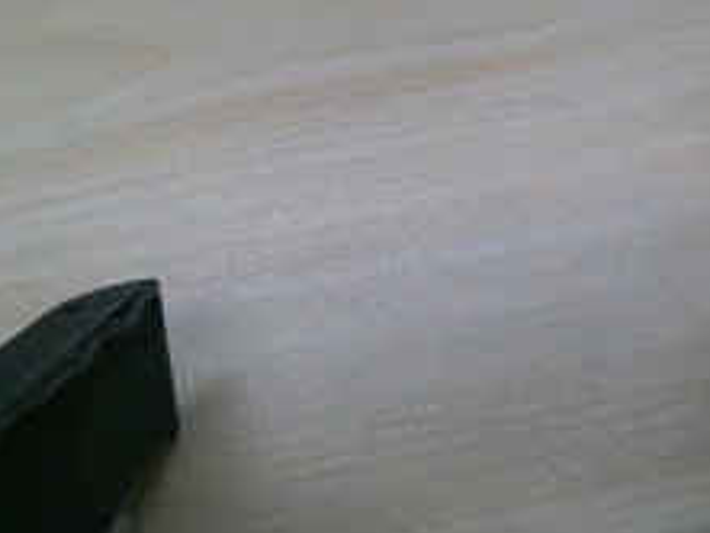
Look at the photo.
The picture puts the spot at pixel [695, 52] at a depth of 125 mm.
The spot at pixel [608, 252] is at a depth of 109 mm.
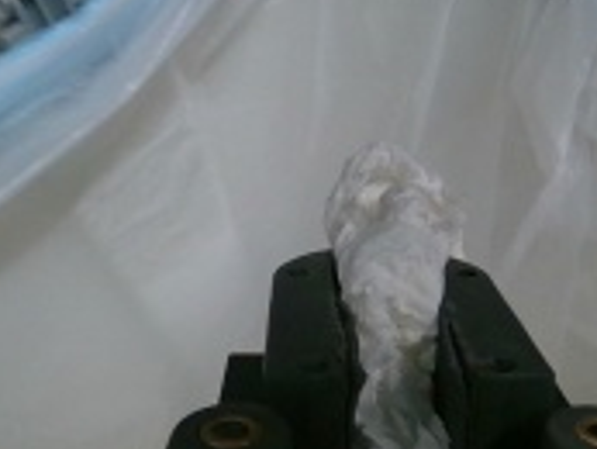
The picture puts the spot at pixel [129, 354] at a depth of 230 mm.
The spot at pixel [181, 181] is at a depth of 215 mm.
